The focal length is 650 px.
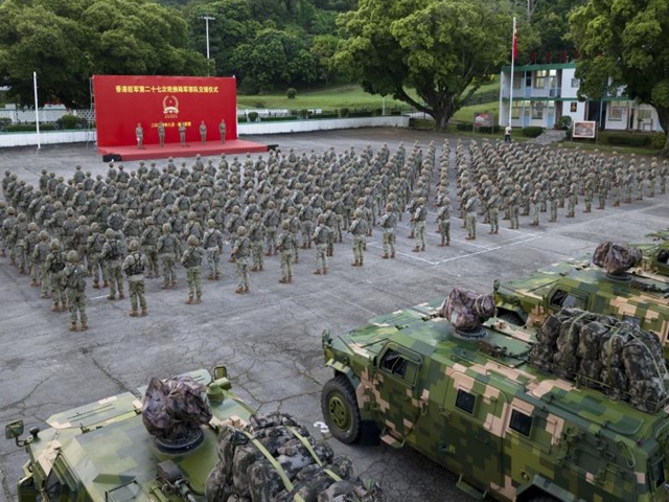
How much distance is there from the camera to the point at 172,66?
44.2 m

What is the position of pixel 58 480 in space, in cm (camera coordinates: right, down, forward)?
(-233, 194, 557)

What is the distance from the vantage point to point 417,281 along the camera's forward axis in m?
14.6

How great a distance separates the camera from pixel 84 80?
41.2 meters

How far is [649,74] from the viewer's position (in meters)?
31.4

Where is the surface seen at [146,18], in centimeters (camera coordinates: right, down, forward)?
(-1217, -1510, 4269)

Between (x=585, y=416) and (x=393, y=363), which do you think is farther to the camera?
(x=393, y=363)

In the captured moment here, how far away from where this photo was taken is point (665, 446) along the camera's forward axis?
567cm

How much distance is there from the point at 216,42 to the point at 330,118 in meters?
25.2

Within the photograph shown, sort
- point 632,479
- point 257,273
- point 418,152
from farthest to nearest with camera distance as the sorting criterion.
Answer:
point 418,152
point 257,273
point 632,479

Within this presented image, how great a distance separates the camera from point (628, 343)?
5.96m

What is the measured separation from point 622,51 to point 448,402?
29.9 m

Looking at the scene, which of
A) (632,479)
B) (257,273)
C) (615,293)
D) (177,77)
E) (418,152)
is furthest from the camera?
(177,77)

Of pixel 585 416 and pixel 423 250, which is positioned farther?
pixel 423 250

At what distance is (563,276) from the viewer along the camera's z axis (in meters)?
10.2

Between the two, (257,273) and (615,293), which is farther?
(257,273)

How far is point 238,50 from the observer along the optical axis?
67802mm

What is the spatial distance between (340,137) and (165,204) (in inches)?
1075

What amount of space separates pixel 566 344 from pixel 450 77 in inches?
1550

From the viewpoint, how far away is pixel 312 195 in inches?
747

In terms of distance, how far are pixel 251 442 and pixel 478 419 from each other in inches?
105

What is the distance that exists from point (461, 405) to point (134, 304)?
7.89 metres

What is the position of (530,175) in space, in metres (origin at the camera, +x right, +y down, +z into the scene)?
(6.73, -2.60, 22.26)
